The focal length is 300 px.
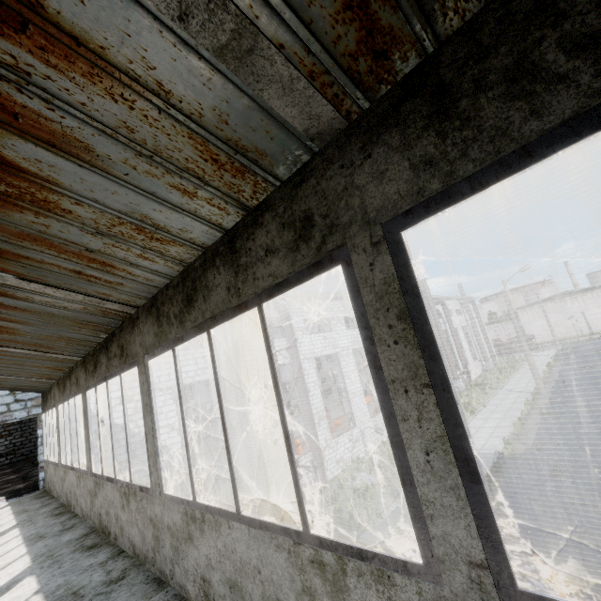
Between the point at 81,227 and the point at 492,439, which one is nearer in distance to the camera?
the point at 81,227

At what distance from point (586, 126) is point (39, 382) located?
11079mm

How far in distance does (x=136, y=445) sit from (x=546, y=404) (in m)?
26.0

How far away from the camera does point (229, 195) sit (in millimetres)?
1988

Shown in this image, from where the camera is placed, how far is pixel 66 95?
4.60 ft

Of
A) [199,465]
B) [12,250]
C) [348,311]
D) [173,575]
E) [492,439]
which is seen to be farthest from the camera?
[199,465]

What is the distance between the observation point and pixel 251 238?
209 cm

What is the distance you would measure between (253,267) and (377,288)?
0.97m

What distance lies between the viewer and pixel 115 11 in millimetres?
1131

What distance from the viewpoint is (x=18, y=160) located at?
172cm

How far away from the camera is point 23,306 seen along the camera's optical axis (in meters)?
3.58

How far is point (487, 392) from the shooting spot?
28.8 m

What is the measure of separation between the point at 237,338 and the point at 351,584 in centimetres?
1483

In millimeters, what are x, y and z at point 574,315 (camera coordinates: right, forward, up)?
(51468, 56500, -2737)

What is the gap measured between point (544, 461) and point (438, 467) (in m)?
17.3

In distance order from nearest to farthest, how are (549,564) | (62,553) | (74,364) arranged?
(62,553), (74,364), (549,564)

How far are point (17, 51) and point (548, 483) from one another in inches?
676

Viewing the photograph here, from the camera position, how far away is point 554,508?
1017 cm

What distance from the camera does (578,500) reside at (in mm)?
10203

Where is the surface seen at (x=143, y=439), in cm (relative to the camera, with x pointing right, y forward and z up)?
(-603, 1152, -531)

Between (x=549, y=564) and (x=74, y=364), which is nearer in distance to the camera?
(x=74, y=364)

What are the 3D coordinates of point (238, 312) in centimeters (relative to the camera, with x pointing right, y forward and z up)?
(-45, 220, -9)

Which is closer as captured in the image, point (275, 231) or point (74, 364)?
point (275, 231)
